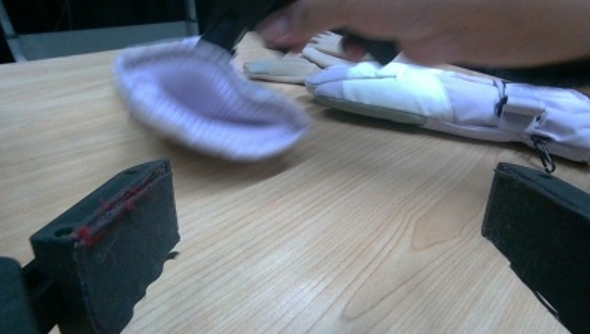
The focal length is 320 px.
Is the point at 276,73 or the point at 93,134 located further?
the point at 276,73

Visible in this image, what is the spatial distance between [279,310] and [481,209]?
145mm

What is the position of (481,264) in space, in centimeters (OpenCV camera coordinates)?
(9.7, 5.1, 16.6)

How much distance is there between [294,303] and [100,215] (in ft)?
0.336

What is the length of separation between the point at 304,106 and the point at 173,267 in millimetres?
210

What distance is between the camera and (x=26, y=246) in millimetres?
163

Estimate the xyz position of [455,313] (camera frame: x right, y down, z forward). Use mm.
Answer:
(71, 65, 142)

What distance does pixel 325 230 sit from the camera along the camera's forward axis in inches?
7.17

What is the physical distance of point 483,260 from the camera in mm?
169

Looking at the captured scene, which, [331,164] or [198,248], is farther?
[331,164]

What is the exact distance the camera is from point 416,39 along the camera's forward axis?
0.551 feet

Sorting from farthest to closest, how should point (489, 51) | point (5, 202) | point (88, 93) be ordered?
point (88, 93) > point (5, 202) > point (489, 51)

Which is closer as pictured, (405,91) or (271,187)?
(271,187)

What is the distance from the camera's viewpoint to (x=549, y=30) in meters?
0.142

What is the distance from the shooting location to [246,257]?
6.45 inches

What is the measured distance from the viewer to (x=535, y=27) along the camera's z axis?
14.3 cm

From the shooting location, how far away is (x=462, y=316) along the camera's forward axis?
0.142 meters

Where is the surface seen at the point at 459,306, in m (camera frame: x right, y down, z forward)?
(0.075, 0.063, 0.146)

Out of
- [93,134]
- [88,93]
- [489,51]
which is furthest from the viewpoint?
[88,93]

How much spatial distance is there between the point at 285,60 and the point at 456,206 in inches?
12.58

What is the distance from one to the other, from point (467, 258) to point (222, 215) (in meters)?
0.136

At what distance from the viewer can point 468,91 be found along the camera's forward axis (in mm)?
267

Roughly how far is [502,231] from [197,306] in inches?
4.73
